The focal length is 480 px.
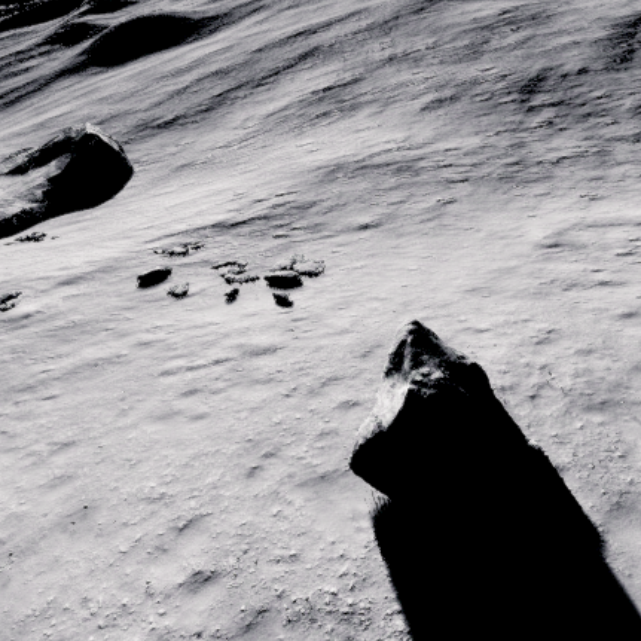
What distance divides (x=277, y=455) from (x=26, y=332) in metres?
11.5

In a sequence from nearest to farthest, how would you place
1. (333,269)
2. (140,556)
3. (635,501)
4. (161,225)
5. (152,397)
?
(635,501) → (140,556) → (152,397) → (333,269) → (161,225)

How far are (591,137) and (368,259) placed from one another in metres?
19.7

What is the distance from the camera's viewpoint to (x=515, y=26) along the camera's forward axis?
163 ft

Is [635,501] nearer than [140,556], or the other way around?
[635,501]

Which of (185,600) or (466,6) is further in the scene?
(466,6)

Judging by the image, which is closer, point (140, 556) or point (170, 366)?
point (140, 556)

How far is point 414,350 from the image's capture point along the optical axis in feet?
25.7

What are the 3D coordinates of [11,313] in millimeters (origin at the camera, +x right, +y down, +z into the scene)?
(-11222, -411, 18515)

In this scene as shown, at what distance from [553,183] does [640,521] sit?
63.3ft

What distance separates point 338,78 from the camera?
54017 millimetres

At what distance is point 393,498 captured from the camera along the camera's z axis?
788cm

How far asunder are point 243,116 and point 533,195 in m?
42.0

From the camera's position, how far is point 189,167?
44072mm

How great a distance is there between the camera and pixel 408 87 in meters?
43.7

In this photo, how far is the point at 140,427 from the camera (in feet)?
36.6

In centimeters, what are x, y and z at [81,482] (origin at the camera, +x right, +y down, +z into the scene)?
(-457, 305, 1004)

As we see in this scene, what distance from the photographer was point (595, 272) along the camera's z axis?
1478 cm

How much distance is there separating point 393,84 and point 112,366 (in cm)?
4298

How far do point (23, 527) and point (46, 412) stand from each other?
3516 mm

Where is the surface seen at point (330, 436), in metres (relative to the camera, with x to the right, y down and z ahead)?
(0.25, 2.27, 9.87)

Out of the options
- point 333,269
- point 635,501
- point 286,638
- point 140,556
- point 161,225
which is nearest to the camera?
point 286,638

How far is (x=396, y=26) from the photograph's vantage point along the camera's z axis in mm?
65247
